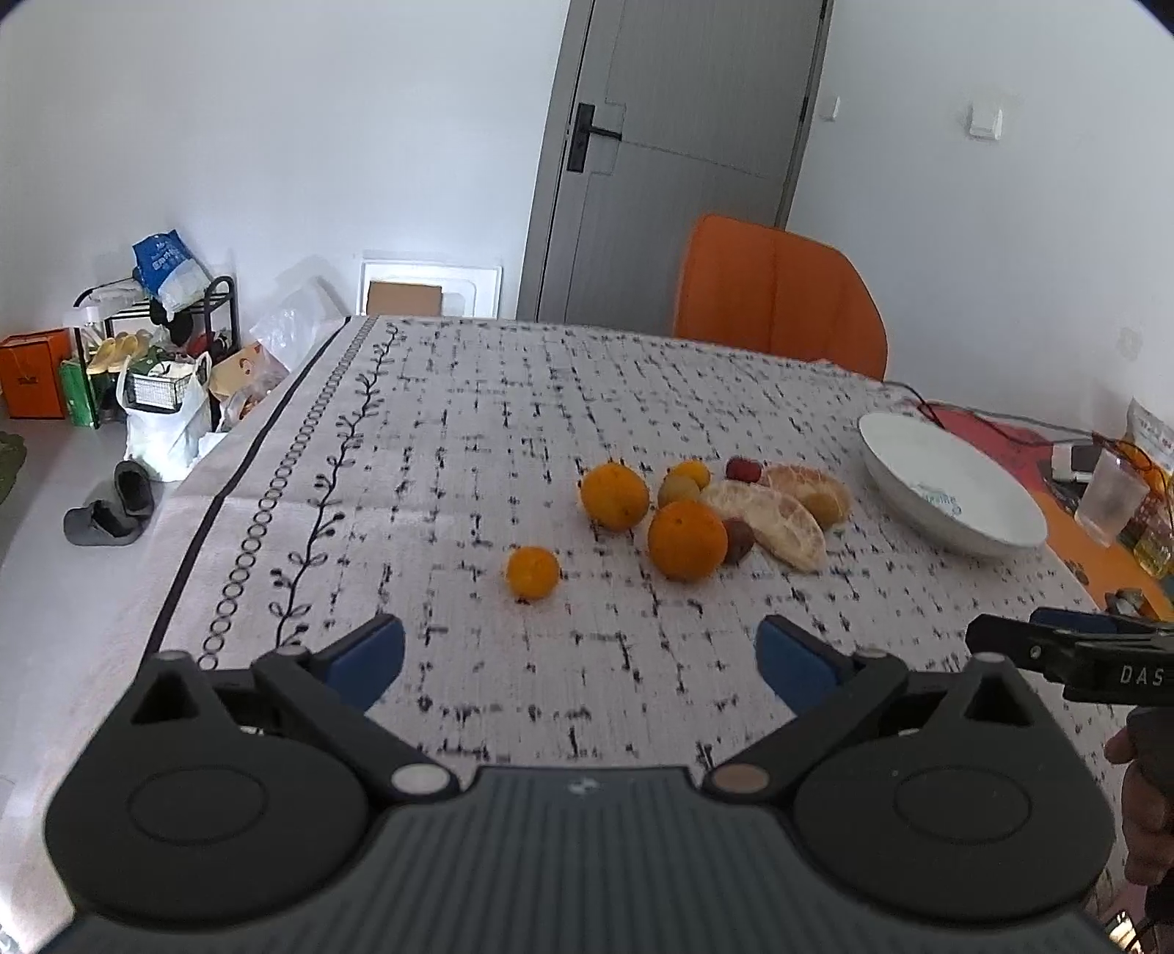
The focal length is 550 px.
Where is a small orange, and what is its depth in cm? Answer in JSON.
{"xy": [687, 534], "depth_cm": 27.7}
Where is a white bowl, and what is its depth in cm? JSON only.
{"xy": [943, 485], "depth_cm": 44.5}
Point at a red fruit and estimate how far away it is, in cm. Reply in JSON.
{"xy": [739, 468], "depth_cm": 37.1}
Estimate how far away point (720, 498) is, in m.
0.343
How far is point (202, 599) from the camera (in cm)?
20.9
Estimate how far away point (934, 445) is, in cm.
47.1
